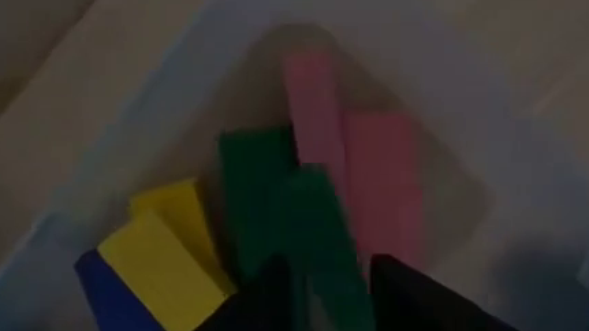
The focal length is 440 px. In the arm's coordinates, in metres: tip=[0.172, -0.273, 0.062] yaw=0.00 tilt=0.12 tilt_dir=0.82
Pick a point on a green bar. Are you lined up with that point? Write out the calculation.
Green bar: pixel (324, 266)
Spot straight below the gripper: (316, 224)
Gap right in the picture ~ 0.003 m
Gap up in the picture ~ -0.015 m
Picture right, in the arm's axes = (cos(yaw), sin(yaw)) = (cos(0.00), sin(0.00)) = (1.000, 0.000)
Picture up, in the arm's axes = (-sin(yaw), cos(yaw)) = (0.000, 1.000)
Move = gap right * picture right + gap up * picture up = 0.003 * (1.000, 0.000) + (-0.015) * (0.000, 1.000) = (0.003, -0.015) m
Goal = tip + move = (0.172, -0.273) + (0.003, -0.015) = (0.175, -0.288) m
Distance to move = sqrt(0.003**2 + (-0.015)**2) = 0.015 m
Lined up (within 0.02 m)? 0.015 < 0.02, so yes
